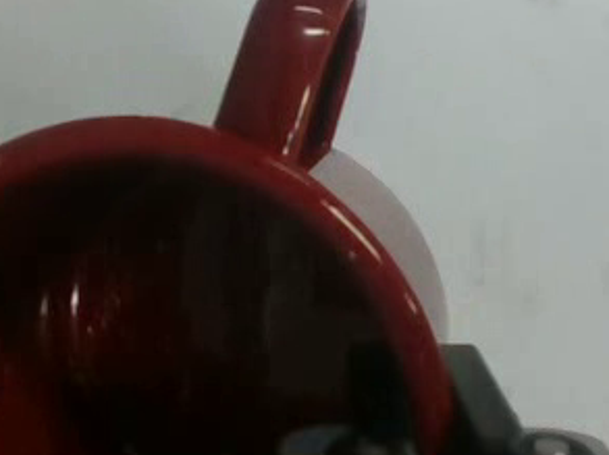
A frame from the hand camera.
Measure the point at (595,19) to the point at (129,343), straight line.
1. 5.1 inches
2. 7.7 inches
2
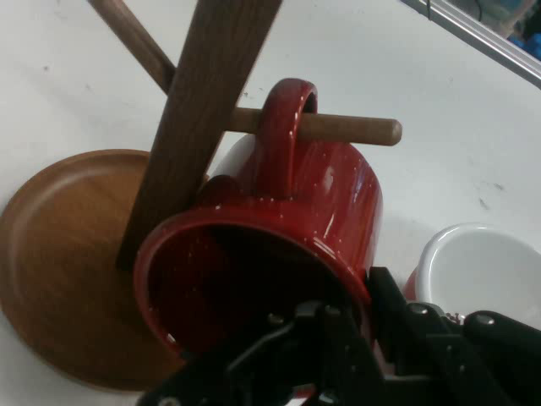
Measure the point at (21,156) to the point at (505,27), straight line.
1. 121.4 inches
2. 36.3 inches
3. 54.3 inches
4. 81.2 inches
3
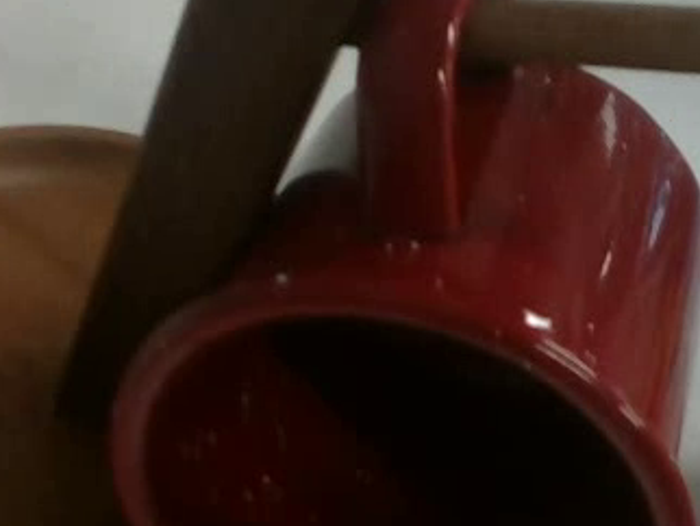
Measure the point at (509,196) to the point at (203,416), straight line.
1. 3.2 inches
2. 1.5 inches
1
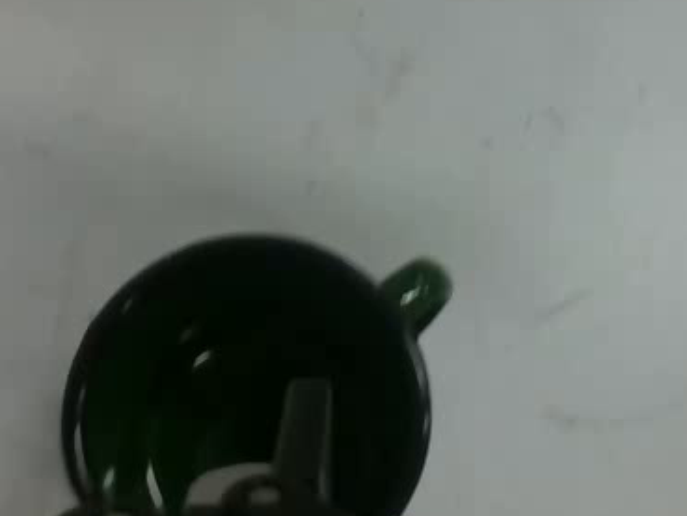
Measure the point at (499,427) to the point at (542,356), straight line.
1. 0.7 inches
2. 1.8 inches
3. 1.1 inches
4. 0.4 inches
3
